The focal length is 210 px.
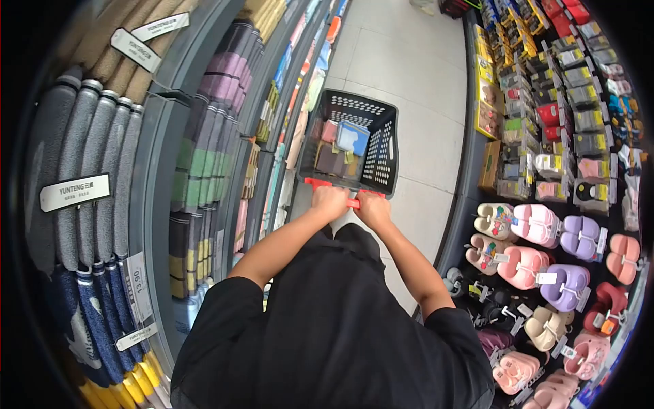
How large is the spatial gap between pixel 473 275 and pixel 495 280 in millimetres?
202

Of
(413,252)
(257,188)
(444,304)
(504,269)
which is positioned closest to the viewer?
(444,304)

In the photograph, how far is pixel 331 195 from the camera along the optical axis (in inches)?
21.12

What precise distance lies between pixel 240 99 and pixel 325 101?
698 mm

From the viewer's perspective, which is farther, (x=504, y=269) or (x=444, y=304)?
(x=504, y=269)

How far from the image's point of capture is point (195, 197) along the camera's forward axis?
0.960ft

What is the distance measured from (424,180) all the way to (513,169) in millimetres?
778

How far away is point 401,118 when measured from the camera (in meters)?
1.521

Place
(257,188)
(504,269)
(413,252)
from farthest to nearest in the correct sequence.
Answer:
(504,269) → (257,188) → (413,252)

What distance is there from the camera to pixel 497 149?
51.35 inches

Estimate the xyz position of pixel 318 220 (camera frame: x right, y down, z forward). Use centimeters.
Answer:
(-4.2, 2.7, 50.8)

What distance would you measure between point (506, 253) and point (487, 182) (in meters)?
0.694

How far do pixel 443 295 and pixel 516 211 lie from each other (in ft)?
3.128

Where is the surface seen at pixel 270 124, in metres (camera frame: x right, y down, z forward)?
(-0.229, -0.300, 0.670)

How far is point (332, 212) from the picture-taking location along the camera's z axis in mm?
528

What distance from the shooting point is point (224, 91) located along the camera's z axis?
30.6 centimetres

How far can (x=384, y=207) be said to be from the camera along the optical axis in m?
0.535

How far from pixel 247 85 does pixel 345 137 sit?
0.889 m

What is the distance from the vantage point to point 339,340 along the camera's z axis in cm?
21.7

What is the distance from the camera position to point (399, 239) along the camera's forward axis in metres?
0.489

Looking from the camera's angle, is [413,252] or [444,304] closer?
[444,304]

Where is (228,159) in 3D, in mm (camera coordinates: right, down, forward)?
(-226, -105, 392)
